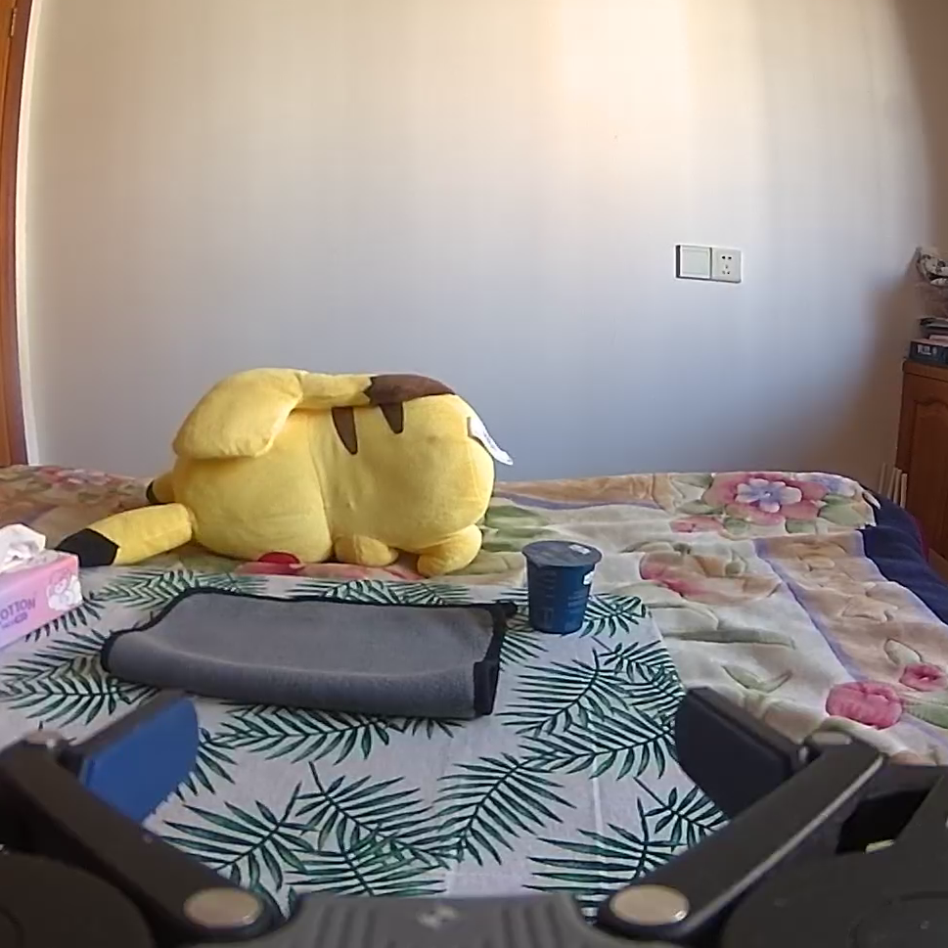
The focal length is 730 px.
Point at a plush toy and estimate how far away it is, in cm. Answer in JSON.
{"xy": [351, 469], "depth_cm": 80.1}
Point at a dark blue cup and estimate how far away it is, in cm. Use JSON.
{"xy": [559, 565], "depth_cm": 58.5}
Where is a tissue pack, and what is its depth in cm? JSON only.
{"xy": [21, 601], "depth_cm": 54.6}
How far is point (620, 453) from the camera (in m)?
1.78
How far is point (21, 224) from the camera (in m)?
1.72
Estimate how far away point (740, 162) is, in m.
1.53
